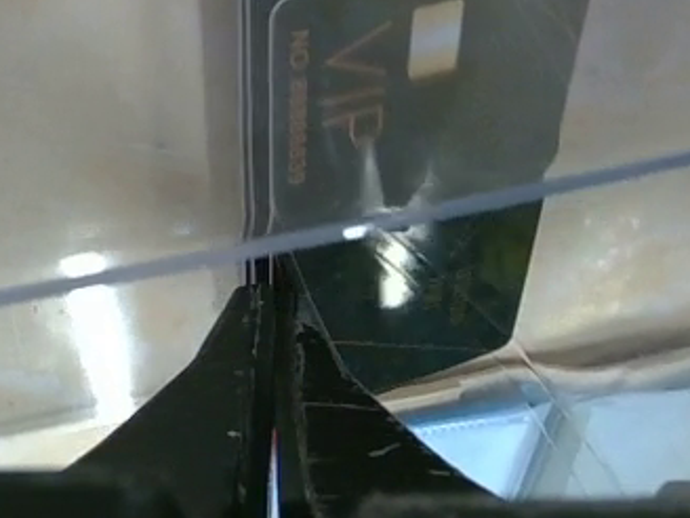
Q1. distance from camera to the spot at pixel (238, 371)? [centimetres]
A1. 10.6

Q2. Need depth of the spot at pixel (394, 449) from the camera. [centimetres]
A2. 8.5

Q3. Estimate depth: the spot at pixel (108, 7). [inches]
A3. 4.8

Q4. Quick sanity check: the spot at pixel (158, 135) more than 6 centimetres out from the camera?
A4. yes

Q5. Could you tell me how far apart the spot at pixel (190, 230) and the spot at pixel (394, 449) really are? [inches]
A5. 3.1

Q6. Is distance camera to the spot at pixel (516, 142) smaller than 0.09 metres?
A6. no

